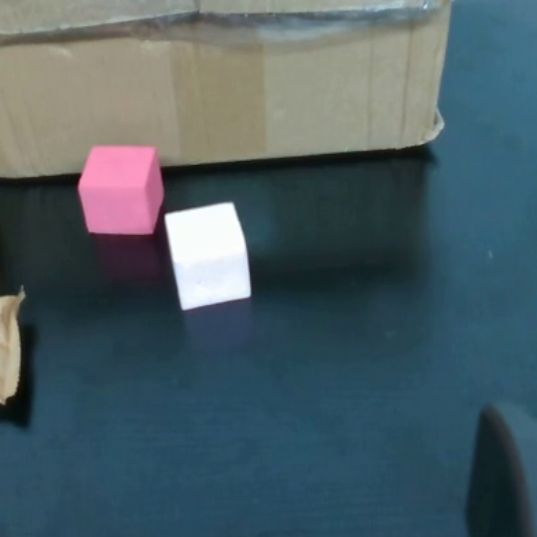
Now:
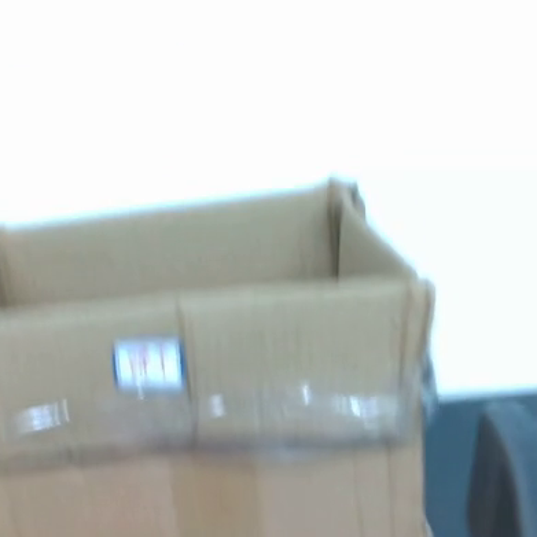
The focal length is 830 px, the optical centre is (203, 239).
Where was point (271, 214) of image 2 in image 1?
out of view
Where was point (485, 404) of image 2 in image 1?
[514, 1]
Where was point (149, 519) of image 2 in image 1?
[147, 104]
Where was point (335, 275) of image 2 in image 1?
out of view
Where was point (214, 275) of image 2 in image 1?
out of view
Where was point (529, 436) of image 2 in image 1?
on the gripper
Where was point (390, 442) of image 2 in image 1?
[414, 20]
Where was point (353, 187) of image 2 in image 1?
out of view
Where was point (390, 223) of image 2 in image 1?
out of view
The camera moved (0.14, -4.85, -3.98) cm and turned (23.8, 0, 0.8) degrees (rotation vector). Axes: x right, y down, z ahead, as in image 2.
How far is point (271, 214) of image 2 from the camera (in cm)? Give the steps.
Same point in image 1: out of view, so can't triangulate
Depth by eye ≈ 62.0 cm
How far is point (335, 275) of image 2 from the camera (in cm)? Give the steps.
Same point in image 1: out of view, so can't triangulate
Depth by eye ≈ 63.3 cm
